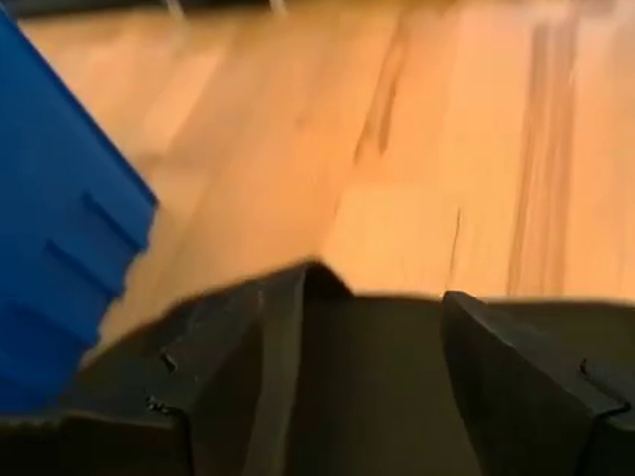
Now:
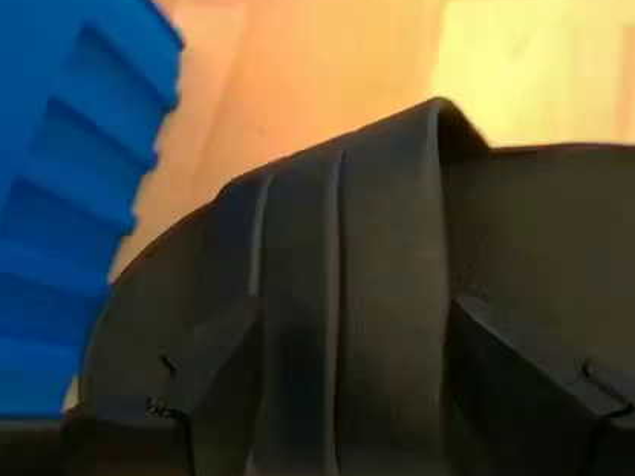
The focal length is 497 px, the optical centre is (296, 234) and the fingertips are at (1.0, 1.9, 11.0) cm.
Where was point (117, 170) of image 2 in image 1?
[88, 296]
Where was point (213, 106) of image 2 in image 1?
[173, 249]
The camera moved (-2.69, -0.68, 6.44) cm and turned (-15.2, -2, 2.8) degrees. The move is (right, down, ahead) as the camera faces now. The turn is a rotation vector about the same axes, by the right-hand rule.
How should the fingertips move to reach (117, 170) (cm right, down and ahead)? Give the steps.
Same point in image 1: (88, 296)
Lens distortion: small
Corrected for the turn = (88, 296) rotated by (15.2, 2, -2.8) degrees = (108, 173)
Shift in x = 108 - 117 = -9 px, too small to triangulate
Depth by eye: about 19.6 cm
Right of the camera = (x - centre x) * depth / focal length = (117 - 296) * 19.6 / 497 = -7.1 cm
Down from the camera = (y - centre y) * depth / focal length = (170 - 234) * 19.6 / 497 = -2.5 cm
Offset = (right, down, depth) - fingertips = (-7.1, -2.5, 19.6) - (1.0, 1.9, 11.0) = (-8.1, -4.4, 8.6) cm
If I closed now, would that point be between the fingertips? no
